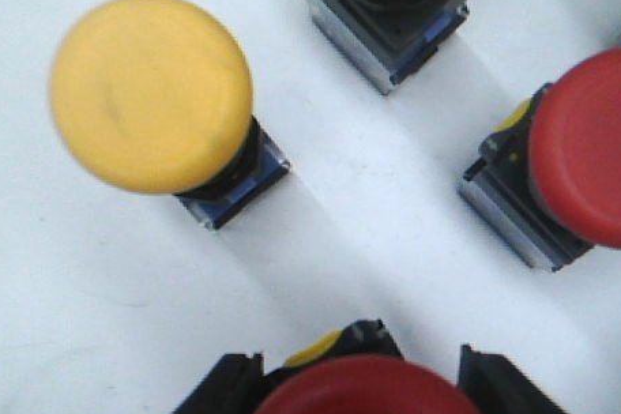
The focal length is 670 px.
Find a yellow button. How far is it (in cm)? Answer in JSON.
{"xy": [153, 93], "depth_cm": 12.7}
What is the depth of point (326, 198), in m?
0.199
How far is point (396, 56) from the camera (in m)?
0.170
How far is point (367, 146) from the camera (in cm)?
20.0
